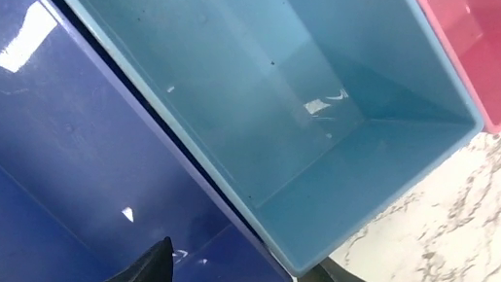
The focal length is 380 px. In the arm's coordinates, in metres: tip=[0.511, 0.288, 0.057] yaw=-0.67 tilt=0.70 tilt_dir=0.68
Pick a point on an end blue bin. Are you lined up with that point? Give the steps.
End blue bin: pixel (57, 180)
Spot straight below the gripper: (224, 235)
Gap right in the picture ≈ -0.070 m
Gap up in the picture ≈ 0.026 m
Picture right, in the arm's axes = (cos(yaw), sin(yaw)) = (cos(-0.67), sin(-0.67)) = (0.784, -0.621)
Picture up, in the arm's axes = (-sin(yaw), cos(yaw)) = (0.621, 0.784)
Move = gap right * picture right + gap up * picture up = -0.070 * (0.784, -0.621) + 0.026 * (0.621, 0.784) = (-0.039, 0.064) m
Target = tip + move = (0.511, 0.288) + (-0.039, 0.064) = (0.472, 0.352) m
Distance to move = sqrt((-0.039)^2 + 0.064^2) = 0.075 m
Lined up (within 0.02 m)? 0.075 >= 0.02, so no
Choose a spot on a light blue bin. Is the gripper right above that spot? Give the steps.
Light blue bin: pixel (304, 80)
Spot straight below the gripper: (224, 235)
Gap right in the picture ≈ 0.039 m
Gap up in the picture ≈ 0.069 m
Picture right, in the arm's axes = (cos(yaw), sin(yaw)) = (cos(-0.67), sin(-0.67)) = (0.784, -0.621)
Picture up, in the arm's axes = (-sin(yaw), cos(yaw)) = (0.621, 0.784)
Move = gap right * picture right + gap up * picture up = 0.039 * (0.784, -0.621) + 0.069 * (0.621, 0.784) = (0.073, 0.030) m
Target = tip + move = (0.511, 0.288) + (0.073, 0.030) = (0.584, 0.318) m
Distance to move = sqrt(0.073^2 + 0.030^2) = 0.079 m
Lined up (within 0.02 m)? 0.079 >= 0.02, so no
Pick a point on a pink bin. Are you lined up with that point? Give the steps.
Pink bin: pixel (487, 12)
Spot straight below the gripper: (224, 235)
Gap right in the picture ≈ 0.117 m
Gap up in the picture ≈ 0.098 m
Picture right, in the arm's axes = (cos(yaw), sin(yaw)) = (cos(-0.67), sin(-0.67)) = (0.784, -0.621)
Picture up, in the arm's axes = (-sin(yaw), cos(yaw)) = (0.621, 0.784)
Move = gap right * picture right + gap up * picture up = 0.117 * (0.784, -0.621) + 0.098 * (0.621, 0.784) = (0.153, 0.004) m
Target = tip + move = (0.511, 0.288) + (0.153, 0.004) = (0.664, 0.292) m
Distance to move = sqrt(0.153^2 + 0.004^2) = 0.153 m
Lined up (within 0.02 m)? 0.153 >= 0.02, so no
